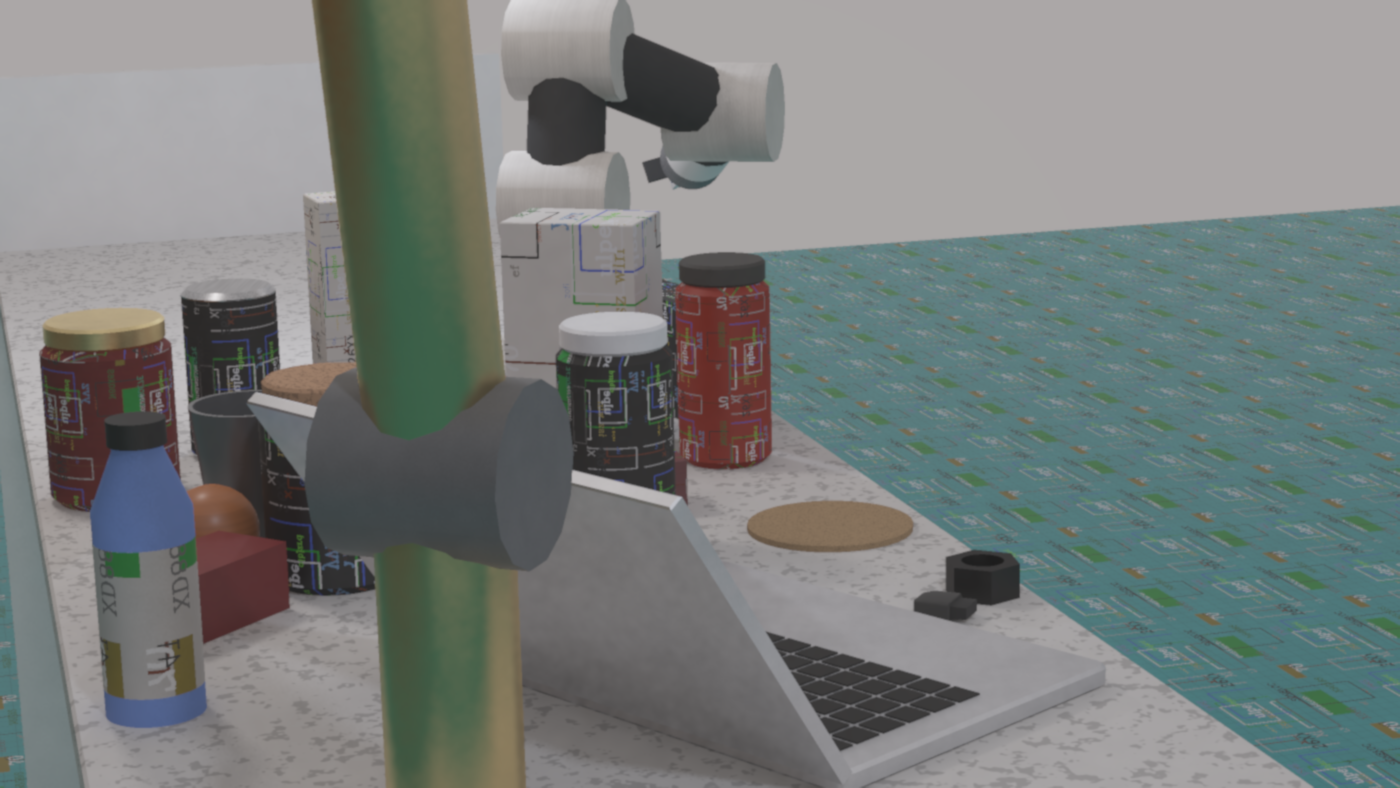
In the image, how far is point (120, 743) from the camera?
4.170 ft

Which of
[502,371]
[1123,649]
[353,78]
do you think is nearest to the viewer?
[353,78]

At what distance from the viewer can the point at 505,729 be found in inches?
40.59

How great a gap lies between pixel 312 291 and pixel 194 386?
106 mm

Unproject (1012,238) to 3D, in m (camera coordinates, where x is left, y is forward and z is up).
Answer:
(-0.792, 6.506, 0.394)

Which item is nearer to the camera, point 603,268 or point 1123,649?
point 603,268

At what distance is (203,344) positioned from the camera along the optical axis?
1.787 metres

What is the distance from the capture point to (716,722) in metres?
1.217

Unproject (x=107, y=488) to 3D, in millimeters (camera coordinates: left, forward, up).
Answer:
(294, 1275, -47)

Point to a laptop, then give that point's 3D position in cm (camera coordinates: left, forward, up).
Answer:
(712, 665), at (-0.6, 116.8, -12.4)

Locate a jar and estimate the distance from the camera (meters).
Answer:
(724,360), 1.740 meters

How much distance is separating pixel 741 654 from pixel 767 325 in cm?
63.8

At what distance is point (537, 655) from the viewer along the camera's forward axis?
4.253 ft

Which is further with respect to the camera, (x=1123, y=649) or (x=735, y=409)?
(x=1123, y=649)

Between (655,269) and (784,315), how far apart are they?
12.450ft

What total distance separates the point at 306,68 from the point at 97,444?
3.762 feet

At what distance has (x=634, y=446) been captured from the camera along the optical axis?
5.033 ft

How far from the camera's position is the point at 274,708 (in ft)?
4.316

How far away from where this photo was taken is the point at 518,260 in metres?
1.790
